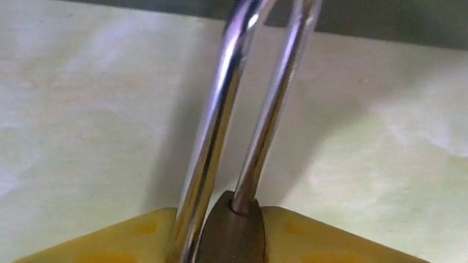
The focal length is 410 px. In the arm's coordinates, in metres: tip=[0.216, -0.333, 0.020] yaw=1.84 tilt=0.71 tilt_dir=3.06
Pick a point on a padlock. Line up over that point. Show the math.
Padlock: pixel (233, 256)
Spot straight below the gripper: (218, 203)
Offset right in the image ≈ -0.003 m
Offset up in the image ≈ -0.006 m
Image right, in the arm's axes = (cos(yaw), sin(yaw)) = (cos(1.84), sin(1.84)) = (-0.266, 0.964)
Image up, in the arm's axes = (-sin(yaw), cos(yaw)) = (-0.964, -0.266)
Move = offset right · image right + offset up · image up = -0.003 · (-0.266, 0.964) + (-0.006) · (-0.964, -0.266) = (0.007, -0.001) m
Goal = tip + move = (0.216, -0.333) + (0.007, -0.001) = (0.223, -0.334) m
Distance to move = √(0.007² + (-0.001)²) = 0.007 m
Already lined up (within 0.02 m)? 0.007 < 0.02, so yes
